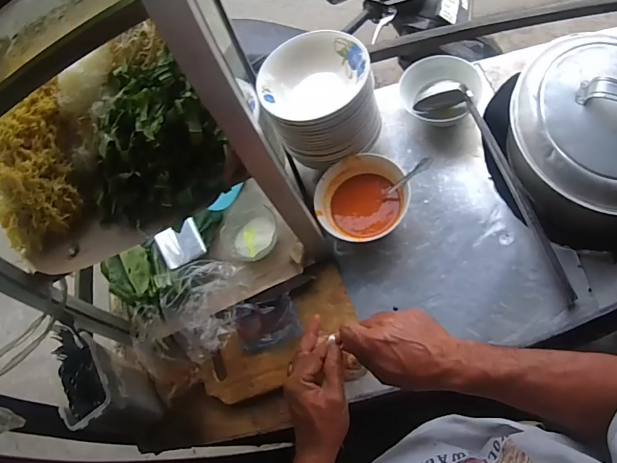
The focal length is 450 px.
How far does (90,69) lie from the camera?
0.49 meters

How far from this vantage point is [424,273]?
68.3 cm

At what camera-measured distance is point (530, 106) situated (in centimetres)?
62.3

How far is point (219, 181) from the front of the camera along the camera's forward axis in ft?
1.53

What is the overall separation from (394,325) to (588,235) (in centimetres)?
38.8

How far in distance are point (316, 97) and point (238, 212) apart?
24.4 cm

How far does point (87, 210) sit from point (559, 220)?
68.7cm

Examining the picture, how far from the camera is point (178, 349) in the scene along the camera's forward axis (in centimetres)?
70.8

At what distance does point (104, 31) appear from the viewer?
287 mm

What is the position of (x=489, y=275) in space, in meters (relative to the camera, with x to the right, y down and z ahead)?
(0.273, 0.071, 0.644)

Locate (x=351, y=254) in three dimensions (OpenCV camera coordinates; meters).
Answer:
(0.072, 0.039, 0.747)

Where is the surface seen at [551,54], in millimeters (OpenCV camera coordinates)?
(397, -299, 625)

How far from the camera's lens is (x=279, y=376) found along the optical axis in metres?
0.66

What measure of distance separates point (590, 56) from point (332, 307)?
23.15 inches

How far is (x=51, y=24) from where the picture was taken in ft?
1.03

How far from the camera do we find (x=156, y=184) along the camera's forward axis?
46.7 centimetres
